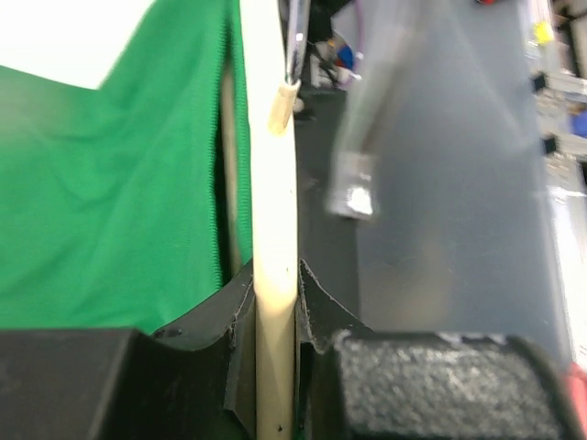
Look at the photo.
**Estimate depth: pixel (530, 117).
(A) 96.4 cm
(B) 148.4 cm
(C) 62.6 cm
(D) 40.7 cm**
(C) 62.6 cm

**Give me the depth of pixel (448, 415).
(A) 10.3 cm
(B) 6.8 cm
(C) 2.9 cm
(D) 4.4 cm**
(C) 2.9 cm

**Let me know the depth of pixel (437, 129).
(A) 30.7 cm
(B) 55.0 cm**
(B) 55.0 cm

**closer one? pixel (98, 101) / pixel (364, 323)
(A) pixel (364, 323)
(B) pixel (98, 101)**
(B) pixel (98, 101)

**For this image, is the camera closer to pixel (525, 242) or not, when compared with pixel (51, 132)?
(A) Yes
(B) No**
(B) No

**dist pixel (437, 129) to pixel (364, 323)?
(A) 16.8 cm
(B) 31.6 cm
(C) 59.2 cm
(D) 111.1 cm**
(B) 31.6 cm

